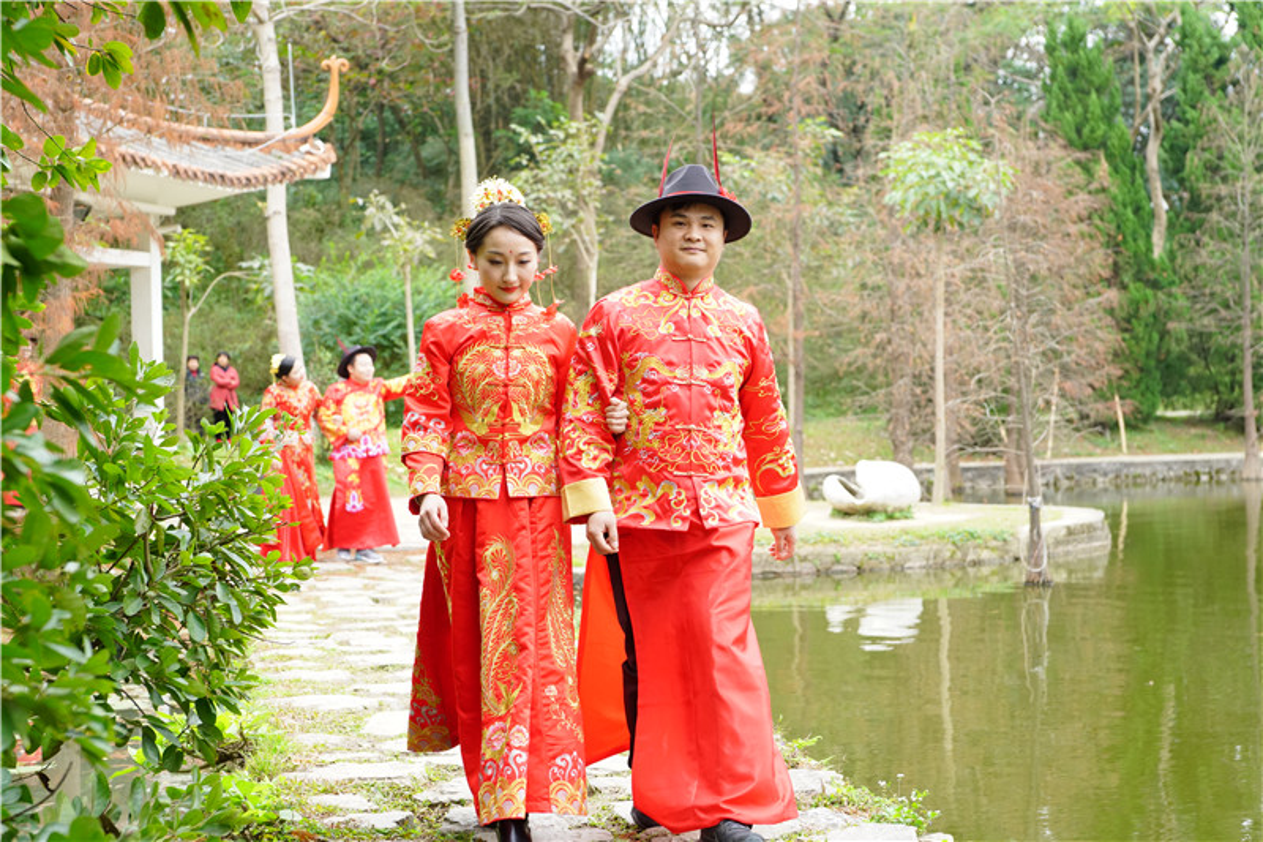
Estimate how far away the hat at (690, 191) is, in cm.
558.0
